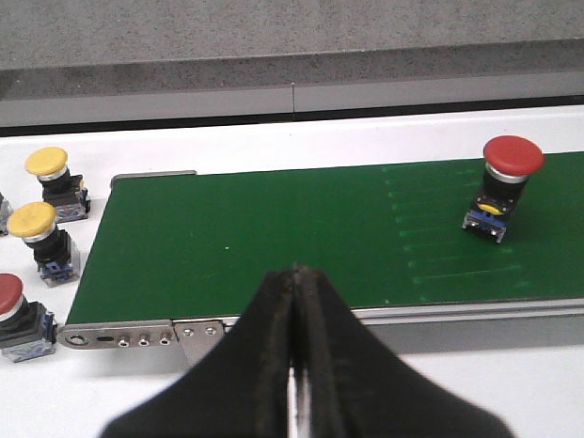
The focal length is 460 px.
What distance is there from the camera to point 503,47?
51.7 centimetres

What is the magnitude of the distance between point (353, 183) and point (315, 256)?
0.09 metres

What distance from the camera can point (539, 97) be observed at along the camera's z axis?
580mm

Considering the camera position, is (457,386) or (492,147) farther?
(457,386)

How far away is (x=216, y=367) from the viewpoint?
2.95 inches

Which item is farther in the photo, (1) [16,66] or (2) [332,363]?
(1) [16,66]

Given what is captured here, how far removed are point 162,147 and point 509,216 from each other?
0.40m

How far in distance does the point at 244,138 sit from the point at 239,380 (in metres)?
0.52

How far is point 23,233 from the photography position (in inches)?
14.88

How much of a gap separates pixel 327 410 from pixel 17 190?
0.55 meters

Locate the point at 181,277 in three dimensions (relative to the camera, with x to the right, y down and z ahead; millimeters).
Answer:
(-83, 44, 349)

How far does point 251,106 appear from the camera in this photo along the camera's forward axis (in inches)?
22.61

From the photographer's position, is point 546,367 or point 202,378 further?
point 546,367

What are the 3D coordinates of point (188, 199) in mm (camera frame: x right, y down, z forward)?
(-91, -17, 403)

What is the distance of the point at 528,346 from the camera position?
37.4 cm

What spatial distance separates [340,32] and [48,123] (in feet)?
1.26

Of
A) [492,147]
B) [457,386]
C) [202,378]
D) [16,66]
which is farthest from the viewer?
[16,66]

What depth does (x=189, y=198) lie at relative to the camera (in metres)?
0.40

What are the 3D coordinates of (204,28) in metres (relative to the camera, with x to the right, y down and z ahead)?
(-0.109, -0.237, 0.564)

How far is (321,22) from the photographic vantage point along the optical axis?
564 millimetres

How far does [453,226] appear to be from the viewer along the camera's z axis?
1.215 ft

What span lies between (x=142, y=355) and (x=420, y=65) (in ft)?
1.39

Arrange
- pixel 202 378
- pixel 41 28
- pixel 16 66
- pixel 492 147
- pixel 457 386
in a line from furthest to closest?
pixel 41 28 → pixel 16 66 → pixel 457 386 → pixel 492 147 → pixel 202 378
